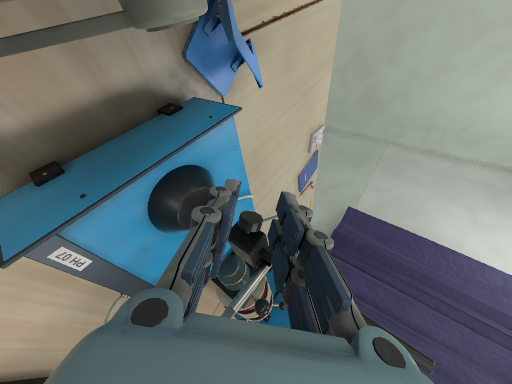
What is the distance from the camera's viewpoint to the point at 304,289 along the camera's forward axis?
0.101 metres

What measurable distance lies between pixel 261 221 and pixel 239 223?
0.86 inches

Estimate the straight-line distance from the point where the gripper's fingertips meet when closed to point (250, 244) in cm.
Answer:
4.6

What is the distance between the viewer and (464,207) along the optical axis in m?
1.956

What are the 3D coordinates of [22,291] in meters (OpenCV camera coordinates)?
(-0.316, 0.135, 0.248)

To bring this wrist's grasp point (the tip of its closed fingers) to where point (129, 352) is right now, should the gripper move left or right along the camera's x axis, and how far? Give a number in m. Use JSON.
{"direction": "left", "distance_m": 0.023}

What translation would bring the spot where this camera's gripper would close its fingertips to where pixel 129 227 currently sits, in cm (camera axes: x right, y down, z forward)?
(-14.5, 1.7, 6.4)

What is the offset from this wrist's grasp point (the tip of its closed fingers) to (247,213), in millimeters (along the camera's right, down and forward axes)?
(-8, -1, 41)

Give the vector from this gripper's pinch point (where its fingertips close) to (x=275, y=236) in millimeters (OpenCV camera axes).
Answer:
(16, 12, -1)

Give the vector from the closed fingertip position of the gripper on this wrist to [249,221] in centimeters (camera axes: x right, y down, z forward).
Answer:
(-0.5, 0.5, 2.7)

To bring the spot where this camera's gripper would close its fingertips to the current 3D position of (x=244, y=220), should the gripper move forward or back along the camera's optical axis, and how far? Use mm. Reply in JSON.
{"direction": "forward", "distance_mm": 28}

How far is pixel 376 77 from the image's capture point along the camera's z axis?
7.619 feet

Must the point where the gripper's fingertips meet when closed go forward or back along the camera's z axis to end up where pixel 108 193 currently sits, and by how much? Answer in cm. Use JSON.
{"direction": "forward", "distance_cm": 2.8}

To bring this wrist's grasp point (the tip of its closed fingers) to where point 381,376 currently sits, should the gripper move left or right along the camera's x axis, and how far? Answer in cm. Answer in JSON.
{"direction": "right", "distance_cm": 2.9}

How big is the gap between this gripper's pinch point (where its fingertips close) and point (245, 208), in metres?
0.260

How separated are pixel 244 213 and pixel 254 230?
2.0cm

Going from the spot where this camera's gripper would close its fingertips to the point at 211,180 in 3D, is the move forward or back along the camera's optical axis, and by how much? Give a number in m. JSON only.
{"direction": "forward", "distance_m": 0.117}

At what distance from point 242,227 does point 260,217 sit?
0.071 ft

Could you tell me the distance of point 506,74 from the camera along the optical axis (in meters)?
1.721

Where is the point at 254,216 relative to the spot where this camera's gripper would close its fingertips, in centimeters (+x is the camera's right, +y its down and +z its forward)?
(-0.1, 0.1, 3.9)
